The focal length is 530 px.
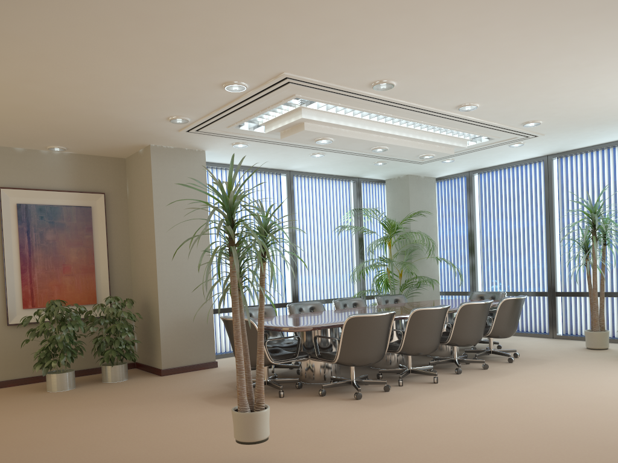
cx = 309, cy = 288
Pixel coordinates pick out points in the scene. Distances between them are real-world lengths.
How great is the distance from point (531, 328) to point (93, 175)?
751 cm

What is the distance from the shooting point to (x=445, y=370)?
6.57 meters

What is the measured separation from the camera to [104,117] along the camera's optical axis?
18.7ft

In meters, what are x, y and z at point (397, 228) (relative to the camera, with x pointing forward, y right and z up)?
(9.28, 1.54, 1.04)

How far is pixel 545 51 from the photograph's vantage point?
14.6 ft

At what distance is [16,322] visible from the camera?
6.75 metres

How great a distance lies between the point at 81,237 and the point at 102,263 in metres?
0.43

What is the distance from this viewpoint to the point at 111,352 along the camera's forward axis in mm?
6676

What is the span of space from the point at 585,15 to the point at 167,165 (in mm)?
5065

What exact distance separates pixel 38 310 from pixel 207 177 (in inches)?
126

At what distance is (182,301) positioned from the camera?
7.20 metres

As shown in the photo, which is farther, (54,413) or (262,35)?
(54,413)

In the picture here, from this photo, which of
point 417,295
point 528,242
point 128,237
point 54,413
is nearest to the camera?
point 54,413

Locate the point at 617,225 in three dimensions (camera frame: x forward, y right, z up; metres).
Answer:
(7.59, 4.39, 0.90)

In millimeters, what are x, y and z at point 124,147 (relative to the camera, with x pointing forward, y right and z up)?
(7026, -2434, 1859)

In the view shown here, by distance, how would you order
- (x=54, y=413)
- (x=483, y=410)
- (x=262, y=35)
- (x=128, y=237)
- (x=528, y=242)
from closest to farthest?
(x=262, y=35)
(x=483, y=410)
(x=54, y=413)
(x=128, y=237)
(x=528, y=242)

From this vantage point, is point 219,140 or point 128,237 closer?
point 219,140

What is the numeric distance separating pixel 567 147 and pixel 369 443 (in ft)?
21.3

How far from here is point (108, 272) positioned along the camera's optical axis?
7450 millimetres

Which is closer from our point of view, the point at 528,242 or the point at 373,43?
the point at 373,43

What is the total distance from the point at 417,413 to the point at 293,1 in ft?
11.1

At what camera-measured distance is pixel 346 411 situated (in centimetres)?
487

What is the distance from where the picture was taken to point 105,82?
469cm
